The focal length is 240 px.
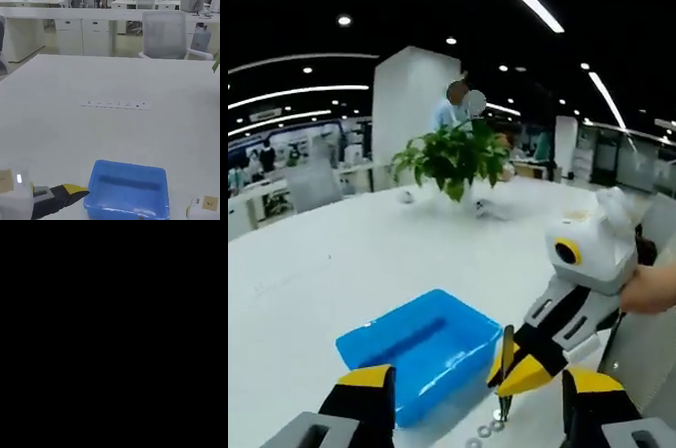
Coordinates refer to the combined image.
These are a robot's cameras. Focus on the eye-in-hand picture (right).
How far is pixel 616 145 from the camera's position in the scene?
3.803 m

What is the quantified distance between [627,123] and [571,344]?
5.298 meters

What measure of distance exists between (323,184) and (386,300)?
61.49 inches

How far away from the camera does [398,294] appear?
1.301 feet

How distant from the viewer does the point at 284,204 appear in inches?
139.00

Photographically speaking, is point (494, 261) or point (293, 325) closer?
point (293, 325)

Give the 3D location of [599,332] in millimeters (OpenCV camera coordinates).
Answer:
(228, 165, 281)

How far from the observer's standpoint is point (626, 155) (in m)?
3.702

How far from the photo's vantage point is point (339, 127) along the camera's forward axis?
4235 mm

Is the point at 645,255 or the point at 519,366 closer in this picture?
the point at 519,366

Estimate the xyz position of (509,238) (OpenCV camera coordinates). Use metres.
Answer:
(0.159, 0.040, 0.625)

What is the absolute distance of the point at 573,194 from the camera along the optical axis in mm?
1288

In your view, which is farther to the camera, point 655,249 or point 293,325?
point 655,249

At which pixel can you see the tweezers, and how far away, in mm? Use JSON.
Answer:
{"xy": [504, 356], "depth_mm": 173}

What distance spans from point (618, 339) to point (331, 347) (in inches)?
17.25

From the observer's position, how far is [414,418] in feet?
0.574

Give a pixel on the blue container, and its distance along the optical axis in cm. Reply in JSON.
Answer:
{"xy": [419, 346], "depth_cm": 28.1}

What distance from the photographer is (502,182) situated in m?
1.497

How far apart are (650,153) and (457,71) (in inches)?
156.95
